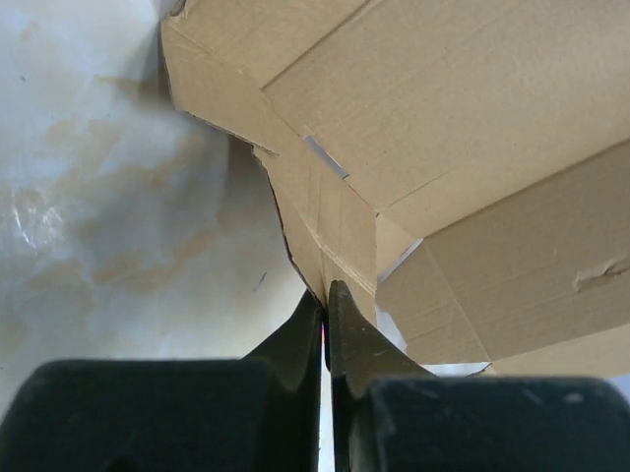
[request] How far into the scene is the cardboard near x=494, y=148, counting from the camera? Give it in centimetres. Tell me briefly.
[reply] Its depth is about 20.5 cm.
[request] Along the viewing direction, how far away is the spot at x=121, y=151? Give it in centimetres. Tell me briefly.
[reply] Estimated at 13.6 cm.
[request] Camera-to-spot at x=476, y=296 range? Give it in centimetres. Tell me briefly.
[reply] It's roughly 24.8 cm from the lens.
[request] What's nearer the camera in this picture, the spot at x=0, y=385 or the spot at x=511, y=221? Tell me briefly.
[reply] The spot at x=0, y=385, by the look of it.
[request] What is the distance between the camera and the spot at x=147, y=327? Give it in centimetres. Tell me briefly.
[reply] 14.8 cm, roughly.
